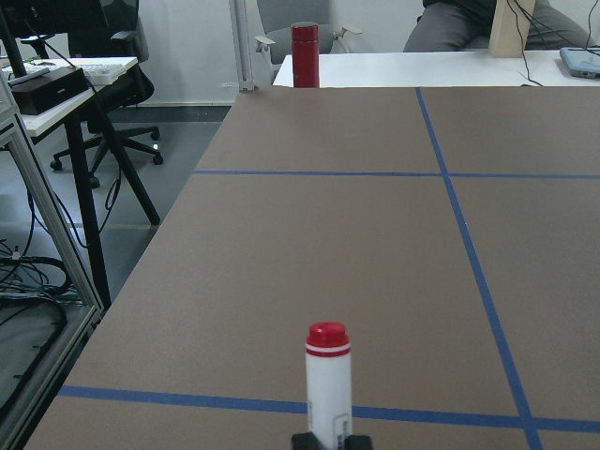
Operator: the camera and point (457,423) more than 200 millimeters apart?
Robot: yep
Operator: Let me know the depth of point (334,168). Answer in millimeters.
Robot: approx. 706 millimeters
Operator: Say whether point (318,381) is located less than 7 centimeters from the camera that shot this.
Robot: nope
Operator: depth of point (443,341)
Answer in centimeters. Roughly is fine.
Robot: approx. 43 centimeters
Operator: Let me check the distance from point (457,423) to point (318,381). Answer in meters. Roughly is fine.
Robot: approx. 0.24 meters
